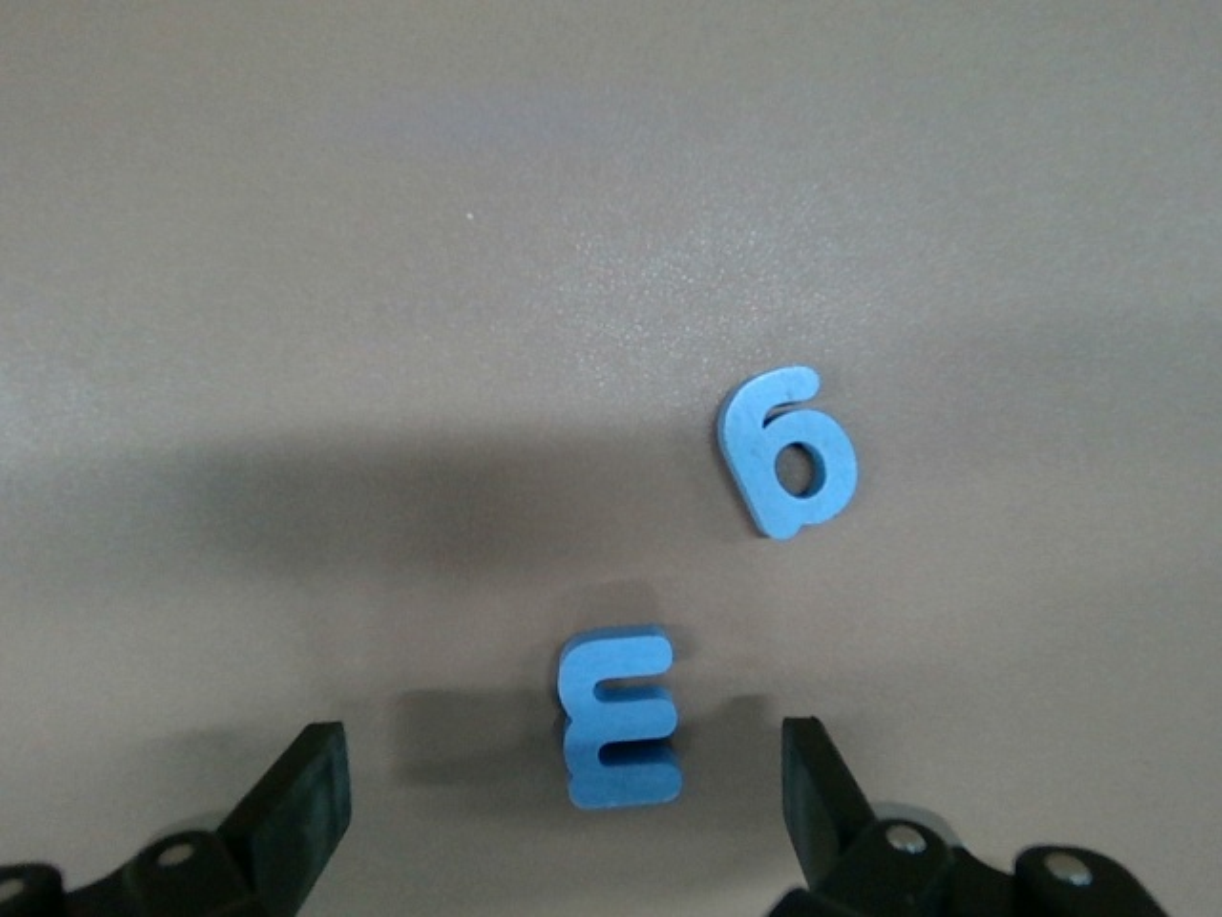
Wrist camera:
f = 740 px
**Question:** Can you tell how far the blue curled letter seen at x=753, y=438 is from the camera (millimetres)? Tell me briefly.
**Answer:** The blue curled letter seen at x=753, y=438 has a depth from the camera of 149 mm.

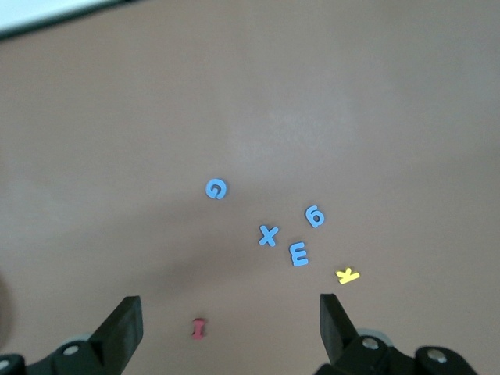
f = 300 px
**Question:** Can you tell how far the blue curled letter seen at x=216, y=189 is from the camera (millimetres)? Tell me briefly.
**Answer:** The blue curled letter seen at x=216, y=189 has a depth from the camera of 487 mm.

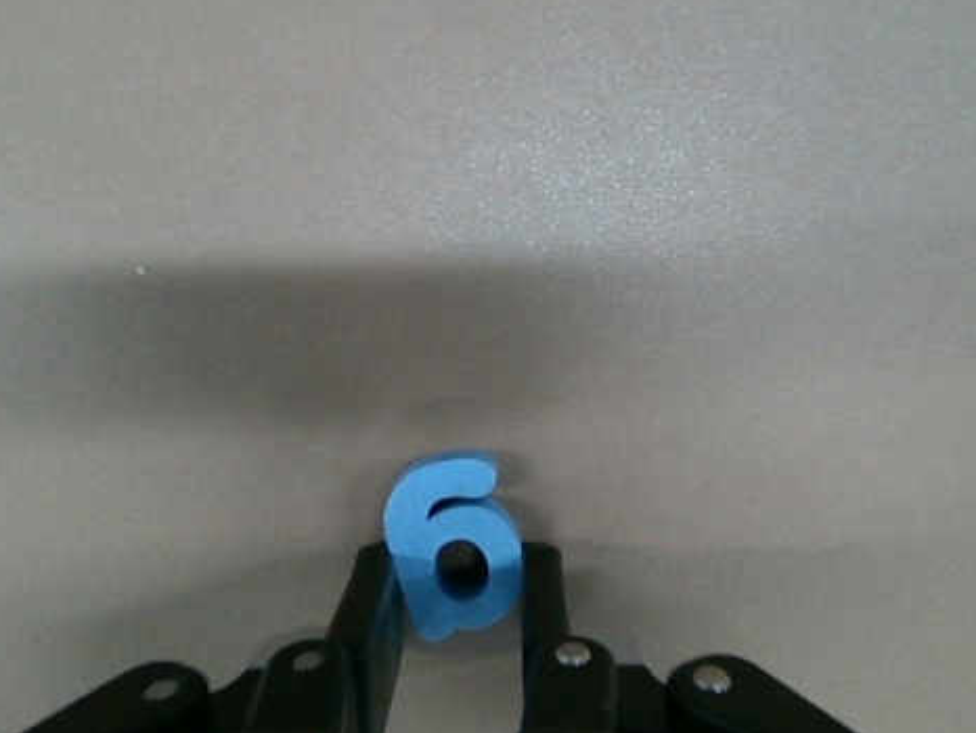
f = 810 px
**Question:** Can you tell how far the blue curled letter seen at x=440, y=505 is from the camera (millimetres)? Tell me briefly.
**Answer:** The blue curled letter seen at x=440, y=505 has a depth from the camera of 152 mm.

